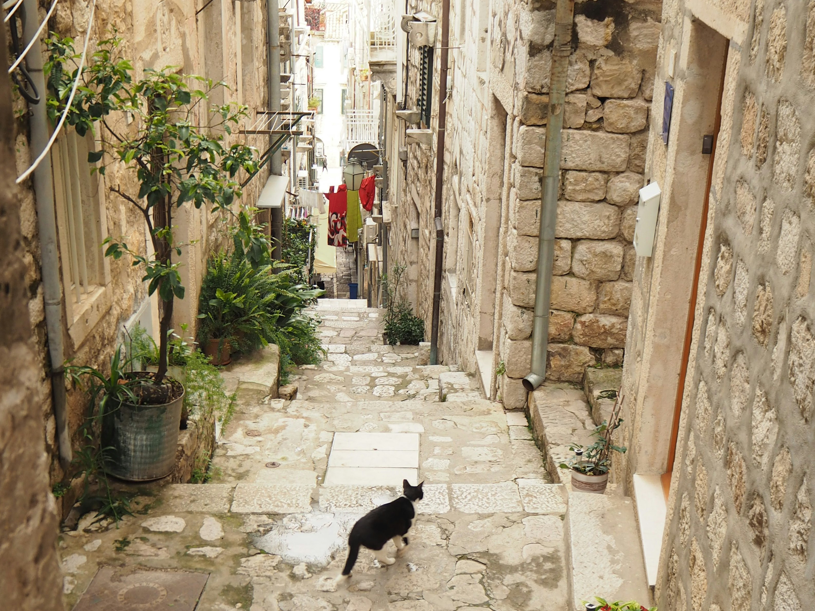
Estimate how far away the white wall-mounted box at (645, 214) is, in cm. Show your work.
Edges: (651, 181), (642, 256)
Real span ≈ 32.5 cm
Span in pixels = √((651 − 642)² + (256 − 181)²) = 76 px
Focal length ≈ 1070 px
Distance from the camera = focal length × real span / span in pixels = 1070 × 32.5 / 76 = 457.6 cm
